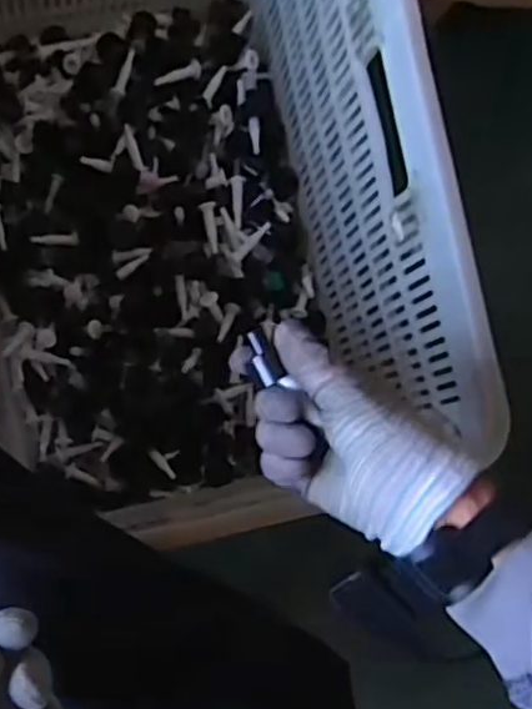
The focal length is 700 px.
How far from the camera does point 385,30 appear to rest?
0.66 m

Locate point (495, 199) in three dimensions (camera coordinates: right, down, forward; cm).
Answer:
(36.5, -24.4, 134.9)

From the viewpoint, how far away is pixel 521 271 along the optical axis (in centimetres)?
137.2

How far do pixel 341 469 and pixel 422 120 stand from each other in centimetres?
34.4

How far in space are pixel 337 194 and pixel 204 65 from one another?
0.26 meters

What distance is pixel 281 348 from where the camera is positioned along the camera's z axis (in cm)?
43.3

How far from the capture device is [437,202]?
0.63 m

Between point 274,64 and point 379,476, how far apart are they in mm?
666

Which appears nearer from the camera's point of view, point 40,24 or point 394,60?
point 394,60

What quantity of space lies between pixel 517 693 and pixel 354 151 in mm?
523

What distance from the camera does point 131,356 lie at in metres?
0.83

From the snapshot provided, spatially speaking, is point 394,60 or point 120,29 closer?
point 394,60

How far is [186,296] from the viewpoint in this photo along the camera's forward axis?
0.86m

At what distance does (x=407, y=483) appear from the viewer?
39.4cm

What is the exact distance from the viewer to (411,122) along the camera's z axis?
2.129 feet

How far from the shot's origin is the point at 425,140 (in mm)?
640

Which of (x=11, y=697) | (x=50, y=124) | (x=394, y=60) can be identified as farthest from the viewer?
(x=50, y=124)

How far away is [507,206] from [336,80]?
67.5 centimetres

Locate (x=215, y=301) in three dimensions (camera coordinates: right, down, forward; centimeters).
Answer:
(-6.6, -5.6, 85.2)

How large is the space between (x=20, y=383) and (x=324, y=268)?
14.77 inches

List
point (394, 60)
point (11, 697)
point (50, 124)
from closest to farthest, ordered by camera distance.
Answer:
point (11, 697) → point (394, 60) → point (50, 124)

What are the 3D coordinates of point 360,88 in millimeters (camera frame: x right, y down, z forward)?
(75, -233, 718)
